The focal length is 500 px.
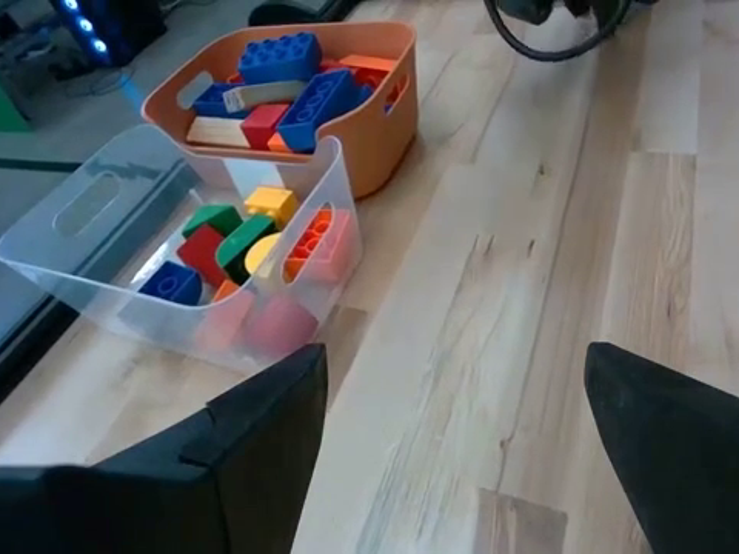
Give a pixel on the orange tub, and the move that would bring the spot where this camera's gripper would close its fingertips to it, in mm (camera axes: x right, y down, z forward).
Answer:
[381,125], offset (-10, -128, 250)

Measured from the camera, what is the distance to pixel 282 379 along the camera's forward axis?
8.7cm

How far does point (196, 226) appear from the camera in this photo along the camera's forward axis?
0.364m

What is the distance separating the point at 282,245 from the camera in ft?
0.863

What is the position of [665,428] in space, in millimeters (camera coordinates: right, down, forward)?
(47, 24, 74)

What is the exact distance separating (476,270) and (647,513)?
0.242m

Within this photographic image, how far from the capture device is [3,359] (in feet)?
1.166

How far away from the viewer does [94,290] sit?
0.288 meters

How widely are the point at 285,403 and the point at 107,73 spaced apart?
4.080m

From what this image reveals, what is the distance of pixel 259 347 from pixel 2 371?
0.667 feet

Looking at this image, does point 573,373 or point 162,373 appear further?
point 162,373

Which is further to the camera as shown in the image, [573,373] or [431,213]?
[431,213]

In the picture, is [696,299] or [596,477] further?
[696,299]

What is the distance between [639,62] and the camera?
1.381ft

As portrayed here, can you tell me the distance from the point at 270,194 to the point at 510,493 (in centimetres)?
24.8

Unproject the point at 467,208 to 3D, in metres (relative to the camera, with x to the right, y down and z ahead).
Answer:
(0.071, -0.049, 0.356)

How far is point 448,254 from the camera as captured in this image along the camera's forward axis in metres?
0.332

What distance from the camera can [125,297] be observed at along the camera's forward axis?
0.276 m

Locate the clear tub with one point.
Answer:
(114, 253)
